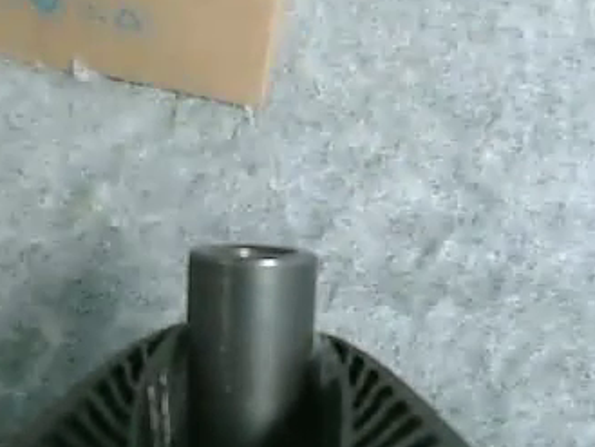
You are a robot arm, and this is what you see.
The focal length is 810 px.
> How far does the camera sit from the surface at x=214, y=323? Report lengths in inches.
Around 4.6 inches.
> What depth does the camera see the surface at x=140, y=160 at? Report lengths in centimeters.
Around 21.6 centimeters.
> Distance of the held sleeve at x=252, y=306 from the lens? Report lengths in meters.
Around 0.116 meters.
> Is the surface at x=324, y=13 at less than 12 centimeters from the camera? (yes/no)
No.
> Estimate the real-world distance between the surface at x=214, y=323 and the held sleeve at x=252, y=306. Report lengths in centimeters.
Around 0.6 centimeters.
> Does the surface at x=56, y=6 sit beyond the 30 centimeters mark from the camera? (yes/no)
No.
